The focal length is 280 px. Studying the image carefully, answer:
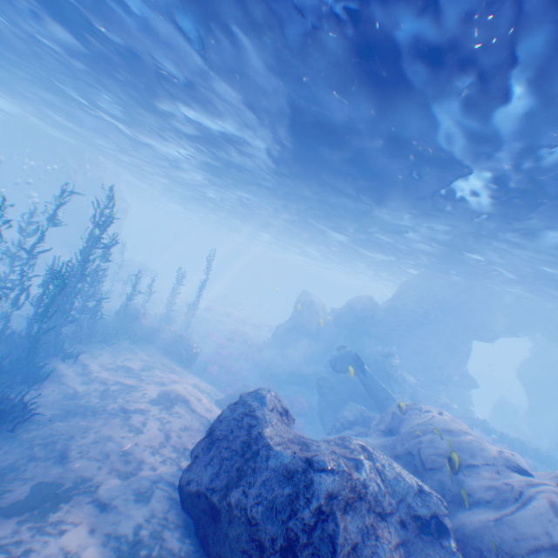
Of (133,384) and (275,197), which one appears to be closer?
(133,384)

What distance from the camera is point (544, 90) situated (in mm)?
6148

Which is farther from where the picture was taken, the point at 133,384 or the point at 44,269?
the point at 44,269

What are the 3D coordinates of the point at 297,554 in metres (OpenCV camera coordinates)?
(0.30, 4.39, 4.44)

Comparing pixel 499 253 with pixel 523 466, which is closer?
pixel 523 466

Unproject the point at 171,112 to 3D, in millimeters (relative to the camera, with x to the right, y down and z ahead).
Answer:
(-5204, -8070, 13484)

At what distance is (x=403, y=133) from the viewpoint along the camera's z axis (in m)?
9.15

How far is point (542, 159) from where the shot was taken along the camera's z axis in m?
8.09

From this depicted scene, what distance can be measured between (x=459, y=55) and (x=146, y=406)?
13533mm

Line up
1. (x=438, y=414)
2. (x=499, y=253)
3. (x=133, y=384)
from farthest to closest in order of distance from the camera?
(x=499, y=253) > (x=133, y=384) > (x=438, y=414)

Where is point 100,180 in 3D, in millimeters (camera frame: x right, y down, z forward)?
(-19362, -10746, 30297)

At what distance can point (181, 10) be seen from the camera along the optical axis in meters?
7.52

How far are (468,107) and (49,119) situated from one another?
28.7 meters

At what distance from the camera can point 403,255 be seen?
2417 centimetres

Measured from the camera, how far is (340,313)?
2677cm

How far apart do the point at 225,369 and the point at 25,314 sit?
14152 millimetres

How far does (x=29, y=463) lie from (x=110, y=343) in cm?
1066

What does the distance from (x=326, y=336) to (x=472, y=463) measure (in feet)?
64.2

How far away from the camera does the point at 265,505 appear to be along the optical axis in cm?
499

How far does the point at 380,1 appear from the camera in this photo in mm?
5586

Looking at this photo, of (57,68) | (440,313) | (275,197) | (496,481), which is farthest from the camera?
(440,313)

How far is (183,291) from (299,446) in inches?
1701

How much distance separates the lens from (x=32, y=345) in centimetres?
1073
